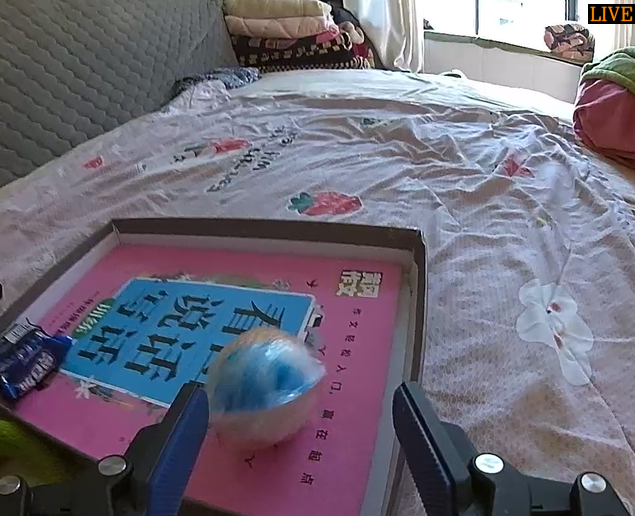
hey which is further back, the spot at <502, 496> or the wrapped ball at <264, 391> The wrapped ball at <264, 391>
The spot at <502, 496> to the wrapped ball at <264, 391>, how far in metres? 0.099 m
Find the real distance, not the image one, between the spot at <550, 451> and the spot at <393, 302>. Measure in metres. 0.143 m
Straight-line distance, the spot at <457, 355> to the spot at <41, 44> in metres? 1.111 m
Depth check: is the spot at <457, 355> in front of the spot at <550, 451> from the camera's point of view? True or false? False
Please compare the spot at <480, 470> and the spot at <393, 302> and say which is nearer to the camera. The spot at <480, 470>
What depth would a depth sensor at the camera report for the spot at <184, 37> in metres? 1.259 m
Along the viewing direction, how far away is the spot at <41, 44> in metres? 0.671 m
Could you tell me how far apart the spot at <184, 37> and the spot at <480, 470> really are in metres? 1.612 m
